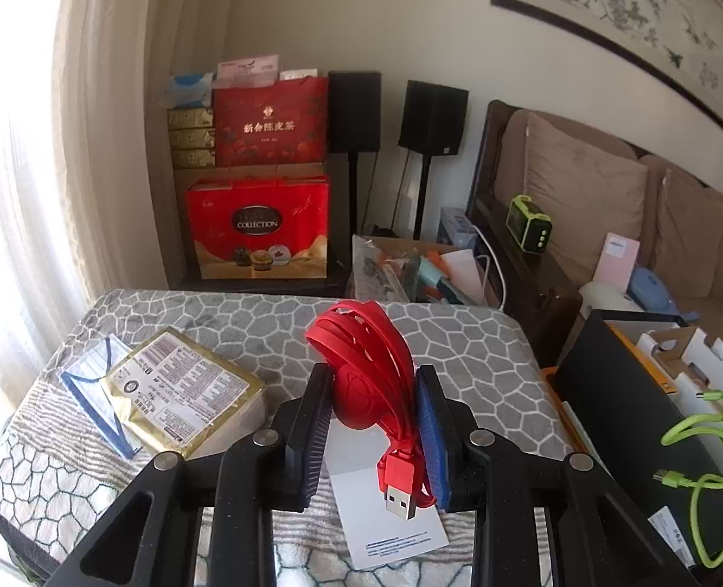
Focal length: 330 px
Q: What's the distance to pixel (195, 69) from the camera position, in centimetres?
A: The depth is 71.8 centimetres.
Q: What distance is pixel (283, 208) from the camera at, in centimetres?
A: About 71.2 centimetres from the camera.
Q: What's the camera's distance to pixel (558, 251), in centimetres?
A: I'd say 84.7 centimetres.
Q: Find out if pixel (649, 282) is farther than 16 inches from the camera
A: yes
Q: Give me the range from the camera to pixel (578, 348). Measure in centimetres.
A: 34.9 centimetres.
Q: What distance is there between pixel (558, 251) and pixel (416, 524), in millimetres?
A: That's roughly 888 millimetres.
